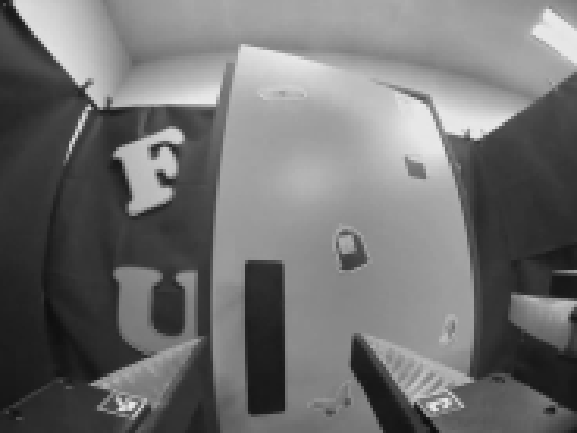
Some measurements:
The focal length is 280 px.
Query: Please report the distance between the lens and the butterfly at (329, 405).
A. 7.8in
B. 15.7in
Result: A
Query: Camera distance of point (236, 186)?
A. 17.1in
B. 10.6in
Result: B
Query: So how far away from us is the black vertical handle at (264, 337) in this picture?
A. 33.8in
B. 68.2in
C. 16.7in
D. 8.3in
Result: D
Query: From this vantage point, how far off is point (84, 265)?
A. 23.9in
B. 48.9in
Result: A
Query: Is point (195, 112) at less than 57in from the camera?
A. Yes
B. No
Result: A
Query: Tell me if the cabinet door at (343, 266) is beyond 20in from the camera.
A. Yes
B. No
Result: B
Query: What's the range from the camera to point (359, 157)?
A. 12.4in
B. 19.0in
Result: A
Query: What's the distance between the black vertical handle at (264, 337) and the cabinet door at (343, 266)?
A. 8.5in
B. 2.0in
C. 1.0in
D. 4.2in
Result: D
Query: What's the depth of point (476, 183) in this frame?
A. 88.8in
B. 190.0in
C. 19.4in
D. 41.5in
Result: D
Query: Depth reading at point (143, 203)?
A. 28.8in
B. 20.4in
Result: A
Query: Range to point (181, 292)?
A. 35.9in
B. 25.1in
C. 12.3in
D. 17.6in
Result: B
